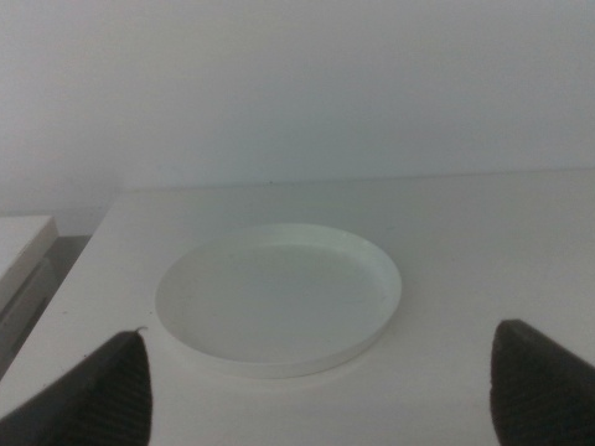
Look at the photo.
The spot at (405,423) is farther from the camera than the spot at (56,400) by 23 centimeters.
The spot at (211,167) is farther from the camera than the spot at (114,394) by 52 centimeters.
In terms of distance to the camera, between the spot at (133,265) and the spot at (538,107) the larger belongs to the spot at (538,107).
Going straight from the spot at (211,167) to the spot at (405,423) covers 38 centimeters.
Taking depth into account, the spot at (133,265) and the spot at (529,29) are 44 centimeters apart.
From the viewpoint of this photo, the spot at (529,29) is 55 centimeters away.
